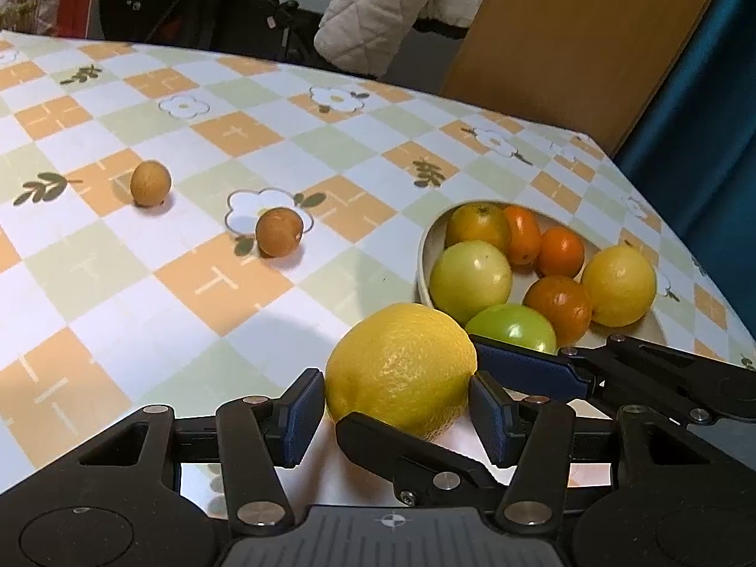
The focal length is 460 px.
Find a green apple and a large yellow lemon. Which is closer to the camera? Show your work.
Green apple: pixel (470, 276), depth ≈ 24.0 cm
Large yellow lemon: pixel (619, 276), depth ≈ 28.1 cm
Depths: 24.0 < 28.1
Closer: green apple
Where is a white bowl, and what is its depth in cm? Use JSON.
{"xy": [642, 326], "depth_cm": 30.4}
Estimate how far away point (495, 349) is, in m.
0.181
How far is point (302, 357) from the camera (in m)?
0.217
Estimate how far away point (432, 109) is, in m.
0.490
